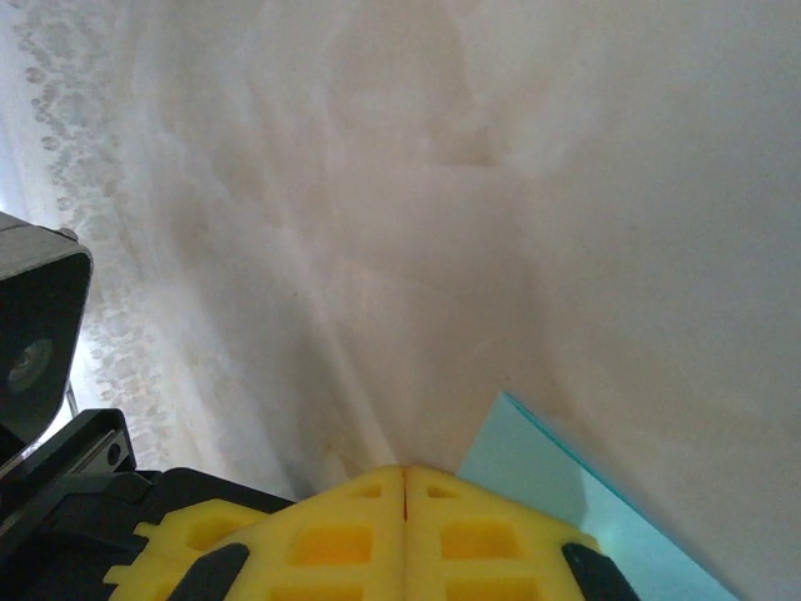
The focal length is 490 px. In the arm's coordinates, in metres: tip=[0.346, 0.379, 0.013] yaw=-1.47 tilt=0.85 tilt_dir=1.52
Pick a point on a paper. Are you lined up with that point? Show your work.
Paper: at (516, 460)
Spot straight below the gripper: (415, 484)
Offset right in the picture: about 0.022 m
Offset up in the picture: about 0.018 m
Picture right, in the arm's axes = (cos(yaw), sin(yaw)) = (cos(-1.47), sin(-1.47)) = (0.101, -0.995)
Picture up, in the arm's axes = (-sin(yaw), cos(yaw)) = (0.995, 0.101)
Move = offset right * picture right + offset up * picture up = 0.022 * (0.101, -0.995) + 0.018 * (0.995, 0.101) = (0.020, -0.020) m
Goal = tip + move = (0.346, 0.379) + (0.020, -0.020) = (0.366, 0.359) m
Distance to move = sqrt(0.020^2 + (-0.020)^2) = 0.028 m
Lined up (within 0.02 m)? 0.028 >= 0.02, so no
